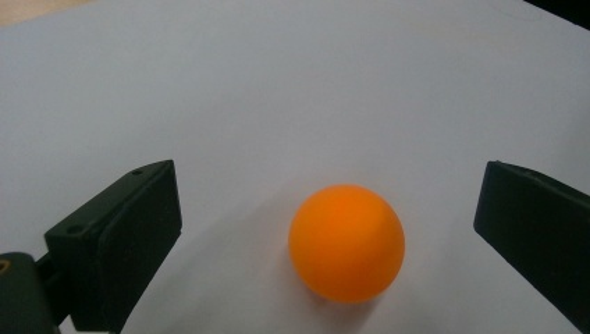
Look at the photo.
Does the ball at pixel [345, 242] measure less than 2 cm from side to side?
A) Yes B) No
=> B
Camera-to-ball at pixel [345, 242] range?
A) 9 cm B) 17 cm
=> A
